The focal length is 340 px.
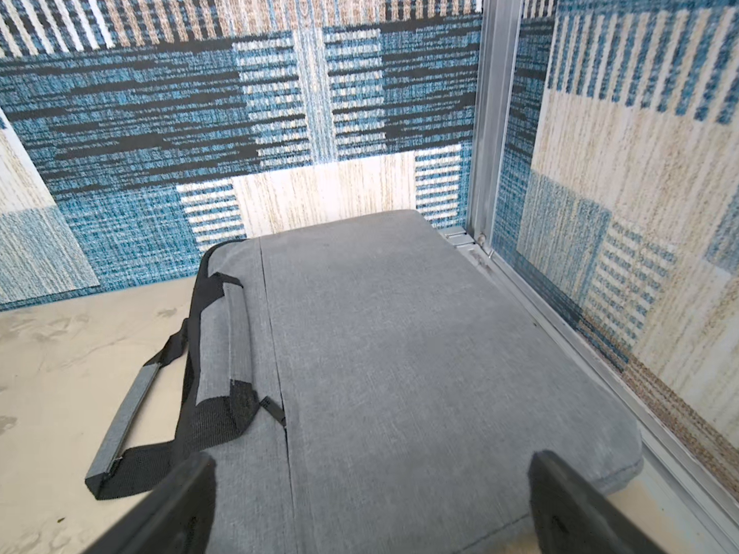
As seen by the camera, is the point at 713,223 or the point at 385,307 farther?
the point at 385,307

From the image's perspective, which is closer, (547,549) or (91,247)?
(547,549)

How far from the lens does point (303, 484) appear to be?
0.714 ft

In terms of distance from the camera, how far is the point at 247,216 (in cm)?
50.0

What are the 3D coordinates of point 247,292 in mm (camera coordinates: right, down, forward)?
(-130, 15, 365)

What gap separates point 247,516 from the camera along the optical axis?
0.206 metres

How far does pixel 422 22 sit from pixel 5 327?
62.0 centimetres

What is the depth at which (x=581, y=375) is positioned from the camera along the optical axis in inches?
10.22

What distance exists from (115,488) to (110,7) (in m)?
0.435

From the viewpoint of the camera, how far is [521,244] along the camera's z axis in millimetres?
482

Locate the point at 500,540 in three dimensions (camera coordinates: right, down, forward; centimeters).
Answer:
(7.5, 14.1, 19.3)

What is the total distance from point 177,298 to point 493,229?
467mm

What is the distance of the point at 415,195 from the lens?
53.6 centimetres

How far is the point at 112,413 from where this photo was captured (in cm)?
30.4

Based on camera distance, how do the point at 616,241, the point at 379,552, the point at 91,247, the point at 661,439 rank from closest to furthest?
the point at 379,552, the point at 661,439, the point at 616,241, the point at 91,247

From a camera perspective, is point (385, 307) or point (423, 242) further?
point (423, 242)

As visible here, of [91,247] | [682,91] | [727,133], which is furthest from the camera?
[91,247]

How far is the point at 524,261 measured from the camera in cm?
47.8

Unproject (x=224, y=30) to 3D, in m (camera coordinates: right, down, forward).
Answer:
(-0.166, -0.263, 0.397)

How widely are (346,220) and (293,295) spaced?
0.587ft

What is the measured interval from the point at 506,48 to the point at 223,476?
51.6cm

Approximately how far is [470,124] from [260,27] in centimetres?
29.7

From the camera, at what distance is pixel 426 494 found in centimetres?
20.9
